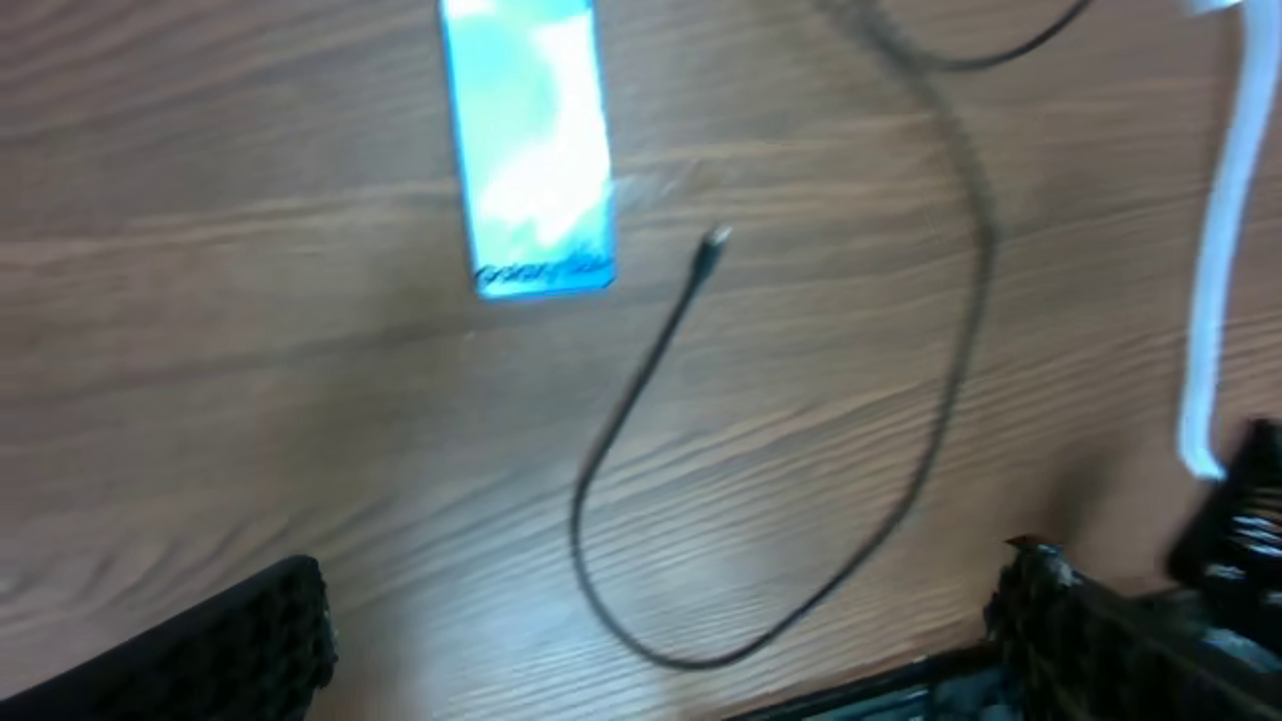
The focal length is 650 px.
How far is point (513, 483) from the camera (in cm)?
37.7
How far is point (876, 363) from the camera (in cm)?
40.8
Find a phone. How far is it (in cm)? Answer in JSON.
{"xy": [527, 103], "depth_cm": 32.9}
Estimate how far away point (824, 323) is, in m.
0.396
